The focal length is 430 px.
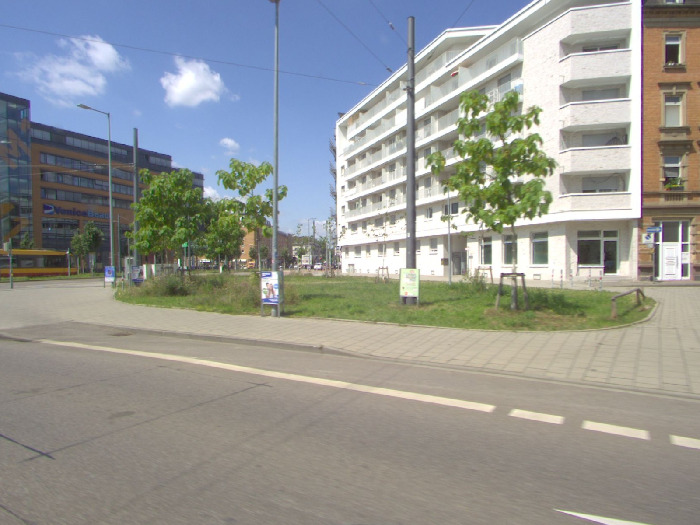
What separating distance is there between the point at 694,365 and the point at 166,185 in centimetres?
1960

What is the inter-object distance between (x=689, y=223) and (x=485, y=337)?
25.8 meters

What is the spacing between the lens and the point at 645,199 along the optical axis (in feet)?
86.5

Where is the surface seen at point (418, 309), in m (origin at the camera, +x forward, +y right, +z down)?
(13.41, 2.16, 1.43)

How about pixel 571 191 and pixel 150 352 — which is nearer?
pixel 150 352

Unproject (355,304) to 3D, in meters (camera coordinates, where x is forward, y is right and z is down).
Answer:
(14.51, 0.18, 1.36)

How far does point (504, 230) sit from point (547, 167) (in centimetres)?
209

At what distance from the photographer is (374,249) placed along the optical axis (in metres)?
53.9

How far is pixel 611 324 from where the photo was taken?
32.9ft

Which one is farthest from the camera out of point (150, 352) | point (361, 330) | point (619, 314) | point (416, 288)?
point (416, 288)

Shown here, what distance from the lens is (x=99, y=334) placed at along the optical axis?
34.6 ft

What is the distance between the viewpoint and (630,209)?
26193 mm

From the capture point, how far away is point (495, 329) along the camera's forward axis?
960 cm

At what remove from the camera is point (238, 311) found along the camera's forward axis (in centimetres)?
1288

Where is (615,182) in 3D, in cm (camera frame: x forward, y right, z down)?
(2776, 1729, -502)

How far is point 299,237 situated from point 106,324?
1394 inches

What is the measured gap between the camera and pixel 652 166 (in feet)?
86.5

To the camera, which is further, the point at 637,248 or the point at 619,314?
the point at 637,248

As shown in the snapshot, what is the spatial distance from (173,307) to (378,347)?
9023mm

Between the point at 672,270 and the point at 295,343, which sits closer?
the point at 295,343

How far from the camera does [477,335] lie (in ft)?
29.3

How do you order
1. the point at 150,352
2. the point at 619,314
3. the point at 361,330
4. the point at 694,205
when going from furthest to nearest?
the point at 694,205 > the point at 619,314 > the point at 361,330 > the point at 150,352

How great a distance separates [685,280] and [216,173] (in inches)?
1113
